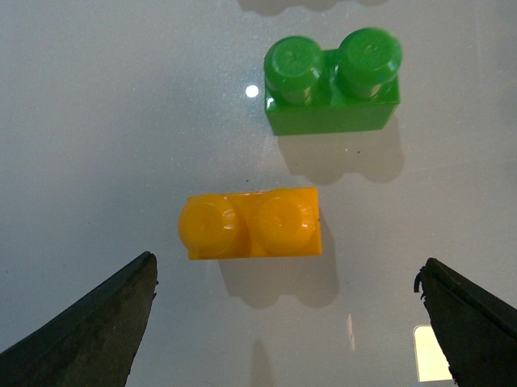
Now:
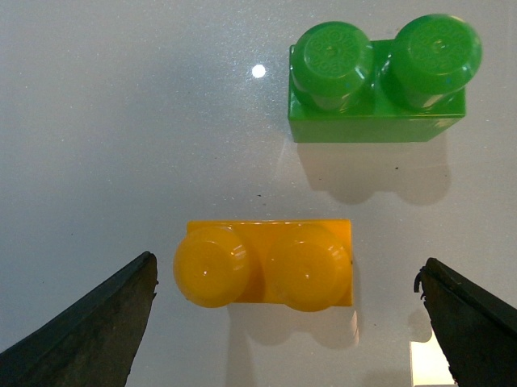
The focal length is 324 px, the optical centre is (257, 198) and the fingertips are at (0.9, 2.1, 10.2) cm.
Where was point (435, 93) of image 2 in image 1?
[373, 85]
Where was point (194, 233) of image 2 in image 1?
[193, 200]
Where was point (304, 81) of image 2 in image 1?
[275, 81]
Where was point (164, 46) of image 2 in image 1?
[164, 62]
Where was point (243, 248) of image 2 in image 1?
[233, 211]
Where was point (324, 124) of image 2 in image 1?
[294, 116]
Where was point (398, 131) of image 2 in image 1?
[354, 119]
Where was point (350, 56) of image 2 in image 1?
[305, 60]
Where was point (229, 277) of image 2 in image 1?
[221, 230]
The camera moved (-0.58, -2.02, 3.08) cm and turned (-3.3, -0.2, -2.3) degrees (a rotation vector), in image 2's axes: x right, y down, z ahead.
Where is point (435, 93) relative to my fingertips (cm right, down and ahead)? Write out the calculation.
In image 1: (373, 85)
Lens distortion: small
With the camera's turn undone = (373, 85) rotated by (3.3, 0.2, 2.3) degrees = (382, 68)
Disparity in x = 382 - 435 = -53 px
Pixels from centre = 382 - 257 = 125 px
Depth = (focal length * move right - pixels from centre * move ahead) / disparity = (324 * (-0.58) - 125 * 3.08) / (-53) = (-187.92 - 385) / (-53) = -572.92 / (-53) = 10.8 cm
Right of the camera = (x - centre x) * depth / focal length = (435 - 257) * 10.8 / 324 = 5.9 cm
Down from the camera = (y - centre y) * depth / focal length = (93 - 198) * 10.8 / 324 = -3.5 cm
From the fingertips = (right, down, depth) - fingertips = (5.9, -3.5, 10.8) - (0.9, 2.1, 10.2) = (5.0, -5.6, 0.6) cm
If I closed now, would that point be between the fingertips? no
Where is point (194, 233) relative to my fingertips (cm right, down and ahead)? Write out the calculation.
In image 1: (193, 200)
Lens distortion: small
With the camera's turn undone = (193, 200) rotated by (3.3, 0.2, 2.3) degrees = (194, 179)
Disparity in y = 179 - 233 = -54 px
Pixels from centre = 179 - 198 = -19 px
Depth = (focal length * move down - pixels from centre * move ahead) / disparity = (324 * (-2.02) - (-19) * 3.08) / (-54) = (-654.48 - (-58.52)) / (-54) = -595.96 / (-54) = 11.0 cm
Right of the camera = (x - centre x) * depth / focal length = (194 - 257) * 11.0 / 324 = -2.1 cm
Down from the camera = (y - centre y) * depth / focal length = (233 - 198) * 11.0 / 324 = 1.2 cm
From the fingertips = (right, down, depth) - fingertips = (-2.1, 1.2, 11.0) - (0.9, 2.1, 10.2) = (-3.0, -0.9, 0.8) cm
If I closed now, would that point be between the fingertips? maybe
